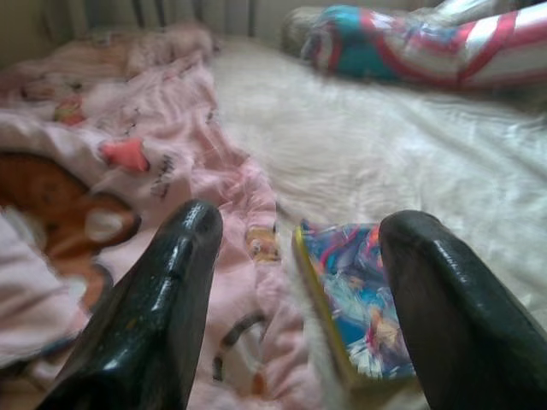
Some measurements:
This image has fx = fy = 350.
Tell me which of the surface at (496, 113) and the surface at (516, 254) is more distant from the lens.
the surface at (496, 113)
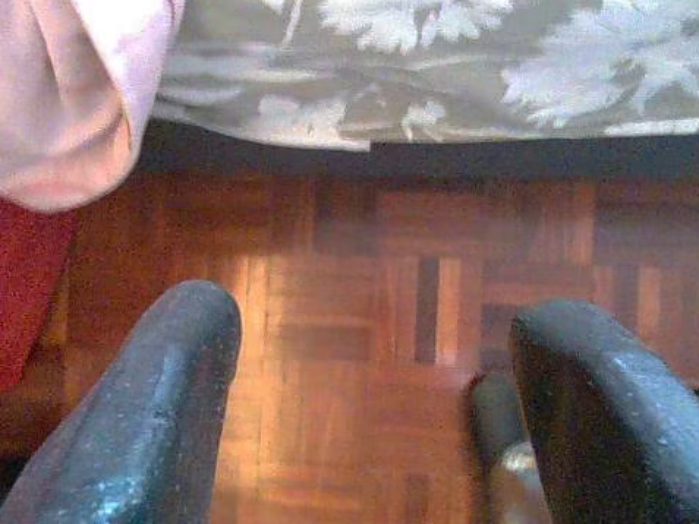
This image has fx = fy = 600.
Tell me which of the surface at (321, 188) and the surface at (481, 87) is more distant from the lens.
the surface at (321, 188)
